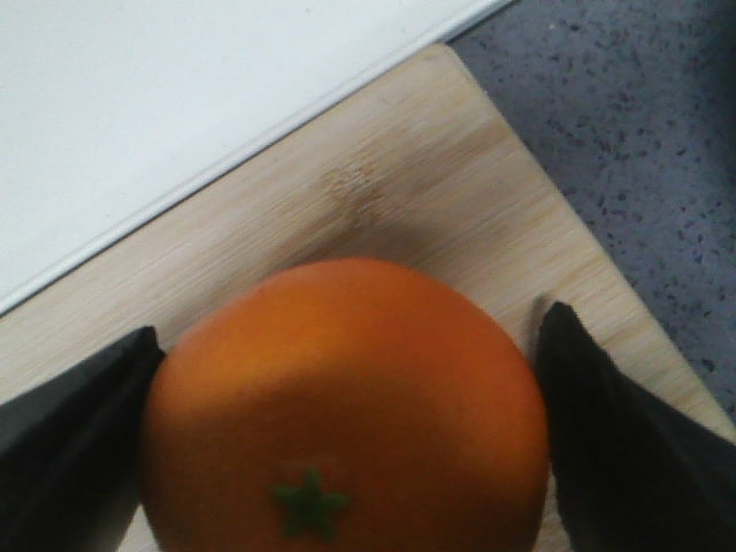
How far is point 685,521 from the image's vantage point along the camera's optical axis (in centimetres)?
6.6

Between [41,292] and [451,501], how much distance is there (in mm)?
131

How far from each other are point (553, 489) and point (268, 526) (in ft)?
0.18

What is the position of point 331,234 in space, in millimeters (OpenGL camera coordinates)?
(-10, 4, -150)

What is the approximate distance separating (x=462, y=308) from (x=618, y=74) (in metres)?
0.11

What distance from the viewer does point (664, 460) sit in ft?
0.23

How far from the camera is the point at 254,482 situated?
77 millimetres

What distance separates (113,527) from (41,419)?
0.078 feet

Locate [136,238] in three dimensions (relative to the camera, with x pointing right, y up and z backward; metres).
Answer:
(-0.064, 0.003, -0.156)

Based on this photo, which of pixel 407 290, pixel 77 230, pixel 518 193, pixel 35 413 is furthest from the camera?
pixel 77 230

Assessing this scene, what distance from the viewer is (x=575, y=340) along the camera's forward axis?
0.10 metres

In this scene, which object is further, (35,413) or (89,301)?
(89,301)

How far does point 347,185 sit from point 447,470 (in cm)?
9.1

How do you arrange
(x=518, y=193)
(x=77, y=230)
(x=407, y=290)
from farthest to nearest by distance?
(x=77, y=230), (x=518, y=193), (x=407, y=290)

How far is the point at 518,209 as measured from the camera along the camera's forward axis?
144mm

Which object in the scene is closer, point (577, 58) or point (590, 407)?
point (590, 407)

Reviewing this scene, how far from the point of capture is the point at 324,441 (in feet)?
0.25

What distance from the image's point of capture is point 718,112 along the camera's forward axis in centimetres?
15.6

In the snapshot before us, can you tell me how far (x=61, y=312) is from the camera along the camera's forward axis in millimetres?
154

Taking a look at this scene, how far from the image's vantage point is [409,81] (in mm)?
155

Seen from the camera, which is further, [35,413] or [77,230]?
[77,230]

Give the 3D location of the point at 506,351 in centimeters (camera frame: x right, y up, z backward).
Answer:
(2.2, -1.6, -9.1)
